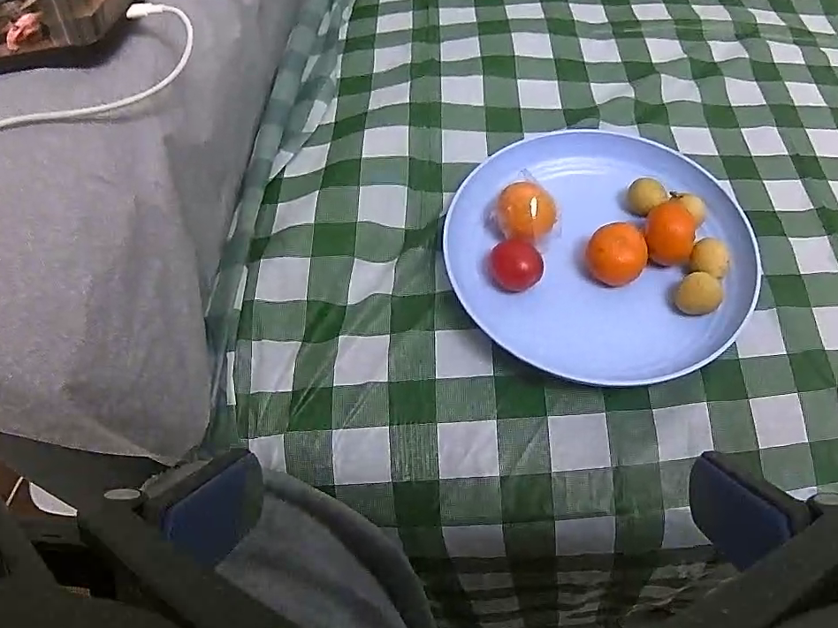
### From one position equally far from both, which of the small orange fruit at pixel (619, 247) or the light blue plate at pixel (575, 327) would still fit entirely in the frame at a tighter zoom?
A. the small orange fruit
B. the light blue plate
A

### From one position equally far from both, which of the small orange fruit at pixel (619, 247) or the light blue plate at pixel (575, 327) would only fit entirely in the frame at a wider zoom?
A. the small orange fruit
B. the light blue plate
B

